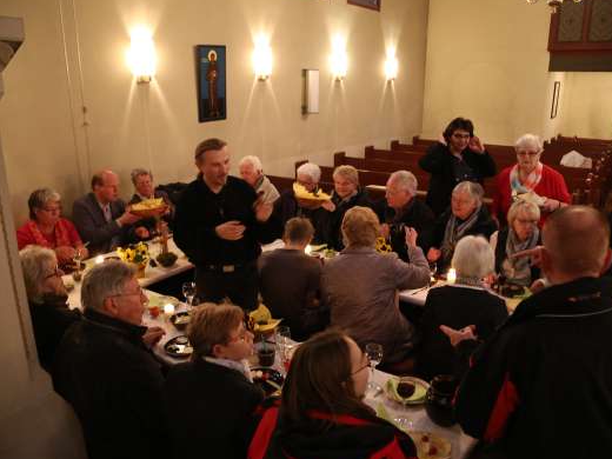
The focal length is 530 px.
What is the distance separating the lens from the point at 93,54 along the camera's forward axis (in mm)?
5198

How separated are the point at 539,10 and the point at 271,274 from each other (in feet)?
30.3

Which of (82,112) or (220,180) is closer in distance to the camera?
(220,180)

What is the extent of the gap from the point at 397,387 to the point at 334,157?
22.4 ft

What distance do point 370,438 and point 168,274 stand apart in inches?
116

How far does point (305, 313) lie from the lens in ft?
11.7

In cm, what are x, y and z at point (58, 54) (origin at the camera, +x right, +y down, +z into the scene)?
(-227, -160, 489)

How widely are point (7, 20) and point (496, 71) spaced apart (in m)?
10.7

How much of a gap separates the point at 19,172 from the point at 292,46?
440 centimetres

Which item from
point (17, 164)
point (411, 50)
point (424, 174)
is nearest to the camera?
point (17, 164)

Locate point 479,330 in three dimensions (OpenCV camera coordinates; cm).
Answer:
(87, 51, 269)

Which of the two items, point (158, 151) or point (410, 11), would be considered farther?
point (410, 11)

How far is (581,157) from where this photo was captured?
9.80m

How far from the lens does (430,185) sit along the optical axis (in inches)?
218

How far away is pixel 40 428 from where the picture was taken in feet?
7.03

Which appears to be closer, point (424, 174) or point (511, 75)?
point (424, 174)

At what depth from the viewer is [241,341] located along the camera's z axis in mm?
2100

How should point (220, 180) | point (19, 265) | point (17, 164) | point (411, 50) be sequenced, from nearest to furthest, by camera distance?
point (19, 265) < point (220, 180) < point (17, 164) < point (411, 50)

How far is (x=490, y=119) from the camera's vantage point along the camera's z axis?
36.9ft

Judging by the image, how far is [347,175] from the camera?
195 inches

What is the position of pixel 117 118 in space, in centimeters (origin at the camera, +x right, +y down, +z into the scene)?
(-196, -115, 555)

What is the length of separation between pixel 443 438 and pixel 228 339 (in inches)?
38.9

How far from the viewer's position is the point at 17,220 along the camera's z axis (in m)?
4.81
